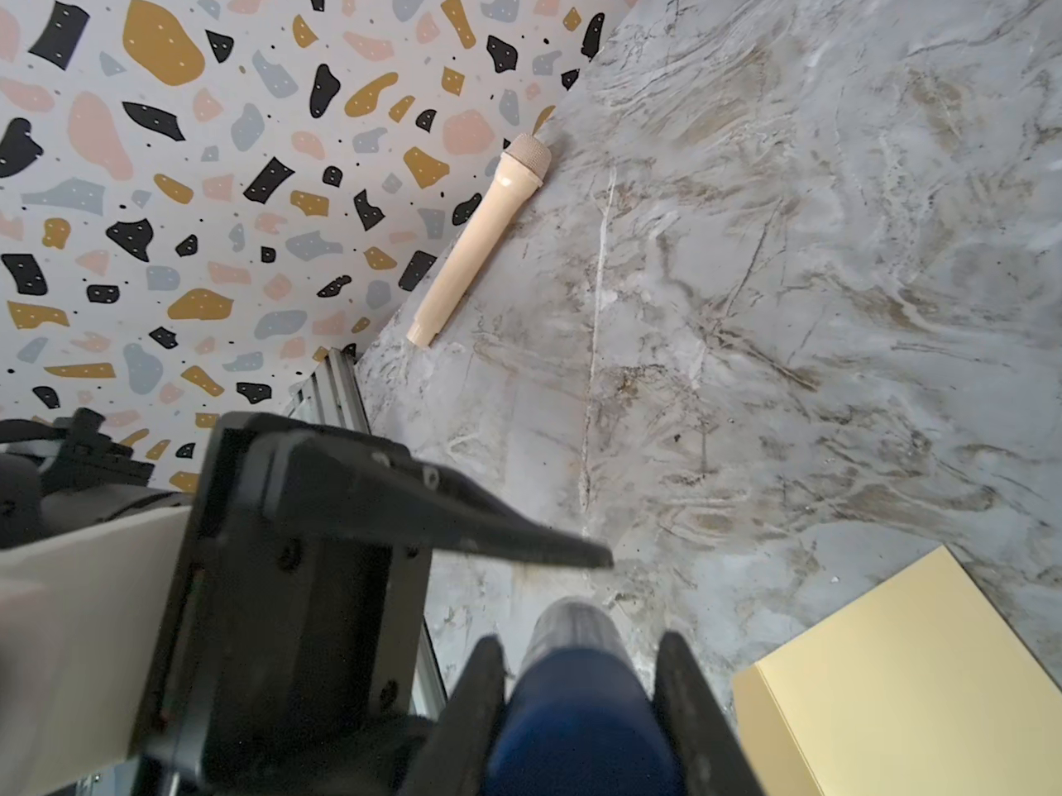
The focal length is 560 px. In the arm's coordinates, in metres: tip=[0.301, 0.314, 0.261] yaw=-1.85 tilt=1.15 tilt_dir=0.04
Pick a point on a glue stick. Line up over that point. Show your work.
Glue stick: at (581, 712)
Where the gripper would land: (573, 663)
Offset right in the picture ≈ 0.018 m
Offset up in the picture ≈ -0.007 m
Picture right, in the arm's axes = (cos(yaw), sin(yaw)) = (cos(-1.85), sin(-1.85)) = (-0.276, -0.961)
Picture up, in the arm's axes = (-sin(yaw), cos(yaw)) = (0.961, -0.276)
Move = offset right · picture right + offset up · picture up = 0.018 · (-0.276, -0.961) + (-0.007) · (0.961, -0.276) = (-0.012, -0.015) m
Target = tip + move = (0.301, 0.314) + (-0.012, -0.015) = (0.289, 0.299) m
Distance to move = √((-0.012)² + (-0.015)²) = 0.019 m
Lined up before the move (within 0.02 m)? 0.019 < 0.02, so yes
